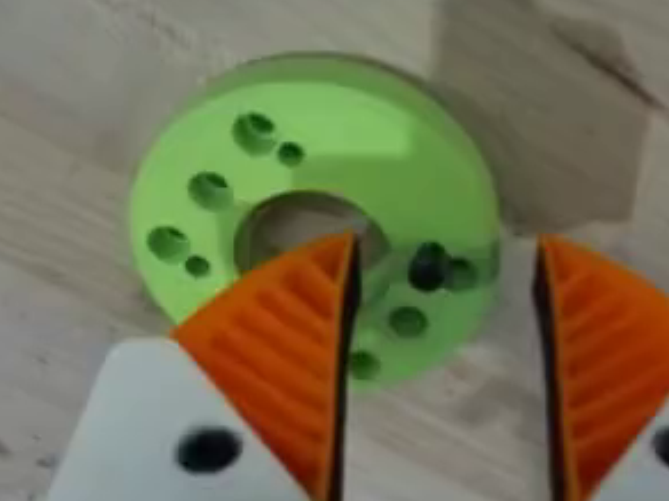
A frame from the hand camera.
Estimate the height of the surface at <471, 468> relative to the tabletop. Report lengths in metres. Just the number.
0.000
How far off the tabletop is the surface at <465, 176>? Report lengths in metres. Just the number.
0.017
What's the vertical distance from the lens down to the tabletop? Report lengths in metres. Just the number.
0.180
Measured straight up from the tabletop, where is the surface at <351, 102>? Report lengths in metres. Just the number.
0.018
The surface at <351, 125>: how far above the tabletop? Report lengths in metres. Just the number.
0.019
